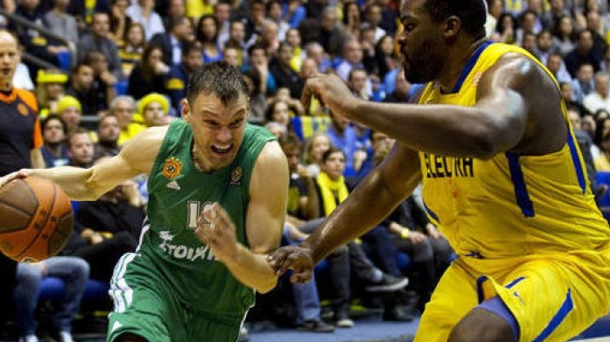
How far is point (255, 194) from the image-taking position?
4.04 metres

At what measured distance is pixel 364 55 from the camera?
13.3 m

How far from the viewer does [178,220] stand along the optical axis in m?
4.09

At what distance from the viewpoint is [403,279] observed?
887cm

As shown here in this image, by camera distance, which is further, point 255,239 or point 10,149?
point 10,149

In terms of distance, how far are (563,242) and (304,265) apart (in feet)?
2.81

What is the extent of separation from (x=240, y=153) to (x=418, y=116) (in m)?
1.26

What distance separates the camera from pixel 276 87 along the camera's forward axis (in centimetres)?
1138

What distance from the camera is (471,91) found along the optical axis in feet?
11.7

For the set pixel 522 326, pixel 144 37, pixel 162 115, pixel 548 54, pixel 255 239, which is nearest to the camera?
pixel 522 326

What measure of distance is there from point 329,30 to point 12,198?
9.39m

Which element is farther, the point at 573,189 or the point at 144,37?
the point at 144,37

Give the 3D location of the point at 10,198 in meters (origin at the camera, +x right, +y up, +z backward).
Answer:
(-1.13, -0.10, -4.16)

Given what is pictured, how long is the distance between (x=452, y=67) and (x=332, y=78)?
0.67 meters

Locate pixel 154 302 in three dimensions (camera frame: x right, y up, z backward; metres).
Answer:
(-0.55, -0.48, -3.98)

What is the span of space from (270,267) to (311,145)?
5540 mm

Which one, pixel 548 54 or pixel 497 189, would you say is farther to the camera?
pixel 548 54

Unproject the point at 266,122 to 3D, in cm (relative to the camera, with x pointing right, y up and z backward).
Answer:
(-34, 42, -949)

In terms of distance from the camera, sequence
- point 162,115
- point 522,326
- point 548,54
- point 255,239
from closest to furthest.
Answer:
point 522,326
point 255,239
point 162,115
point 548,54

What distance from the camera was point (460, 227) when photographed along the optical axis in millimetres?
3701

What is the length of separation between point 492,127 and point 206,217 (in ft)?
3.02

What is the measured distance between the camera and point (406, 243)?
9.22 metres

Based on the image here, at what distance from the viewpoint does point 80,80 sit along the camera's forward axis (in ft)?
31.9
